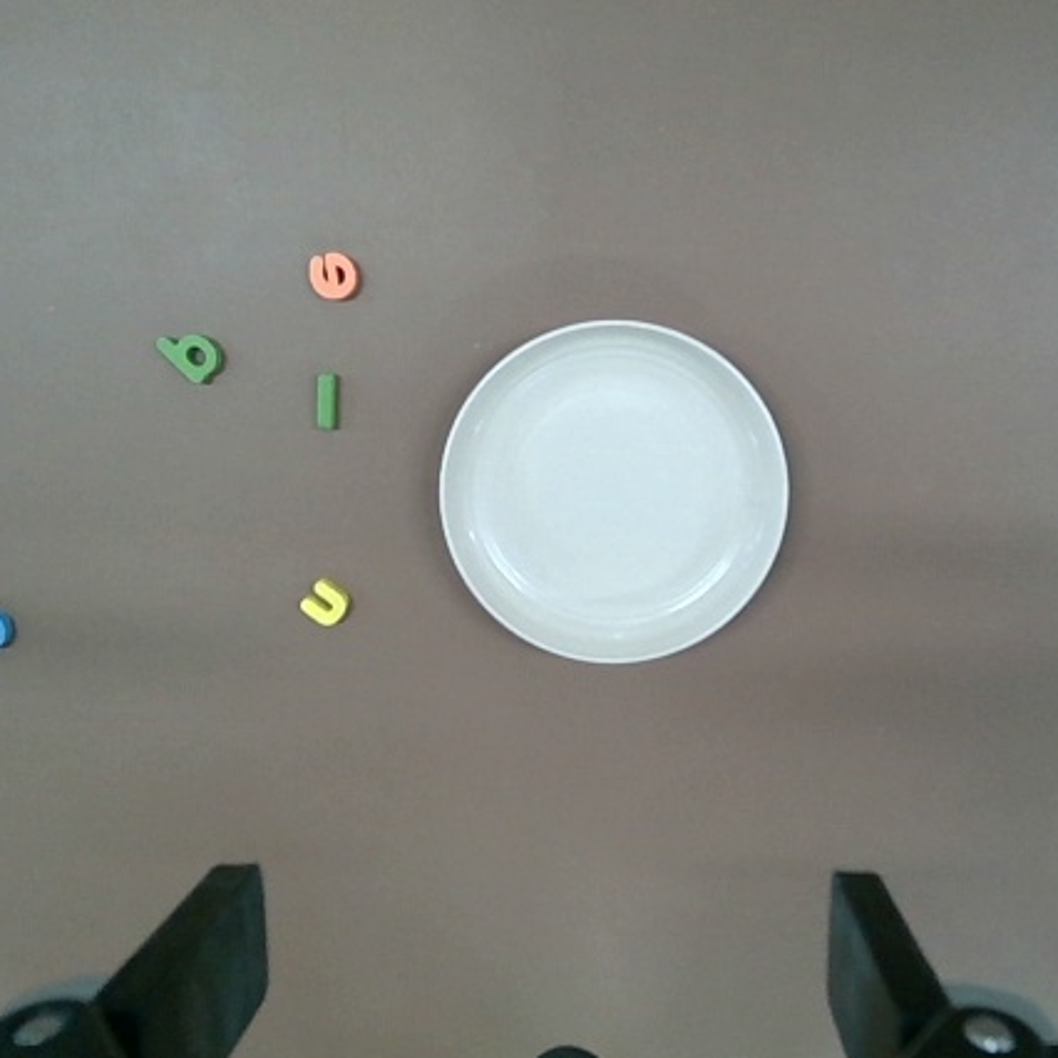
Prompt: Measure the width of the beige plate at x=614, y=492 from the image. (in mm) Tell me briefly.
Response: Best guess: 199 mm.

